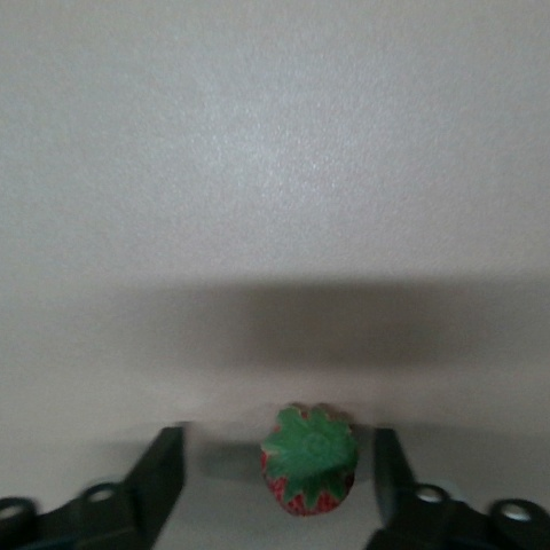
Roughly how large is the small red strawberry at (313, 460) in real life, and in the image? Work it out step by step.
Physical size: about 3.1 cm
Edge pixels: (261, 460), (356, 460)
Apparent size = 356 - 261 = 95 px
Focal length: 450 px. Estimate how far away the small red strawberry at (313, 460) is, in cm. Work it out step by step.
Distance = focal length * physical size / apparent size = 450 * 3.1 / 95 = 14.7 cm
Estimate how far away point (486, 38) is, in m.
0.137
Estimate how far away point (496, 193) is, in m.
0.142
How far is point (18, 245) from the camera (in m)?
0.148
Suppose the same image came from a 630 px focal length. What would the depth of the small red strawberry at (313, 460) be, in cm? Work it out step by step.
Distance = focal length * physical size / apparent size = 630 * 3.1 / 95 = 20.6 cm
